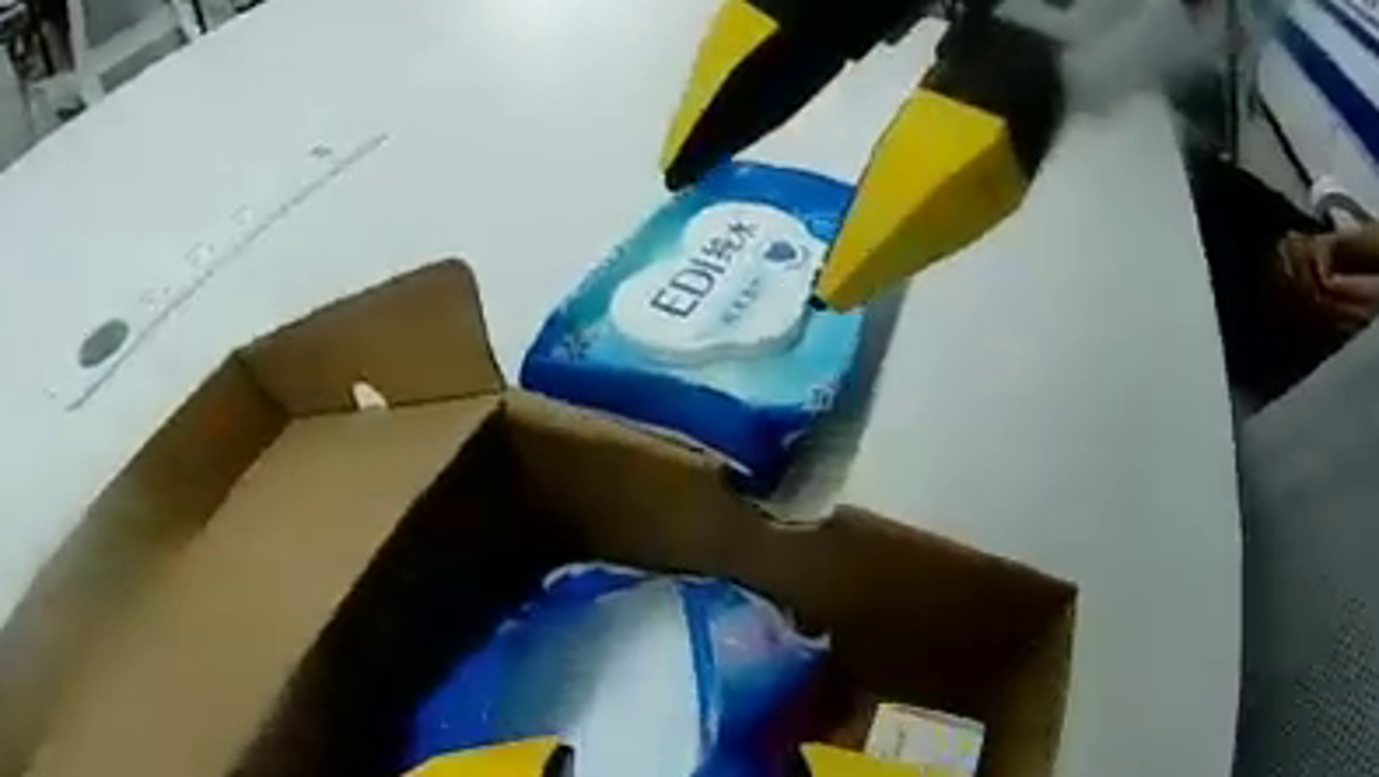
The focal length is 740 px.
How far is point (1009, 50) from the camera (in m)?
0.116
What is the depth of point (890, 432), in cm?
29.5
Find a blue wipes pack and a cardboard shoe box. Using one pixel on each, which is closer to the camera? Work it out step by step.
Blue wipes pack: pixel (691, 337), depth ~ 27.7 cm
Cardboard shoe box: pixel (152, 757), depth ~ 13.7 cm
Compare the depths: 13.7 < 27.7
Answer: cardboard shoe box
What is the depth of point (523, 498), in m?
0.204
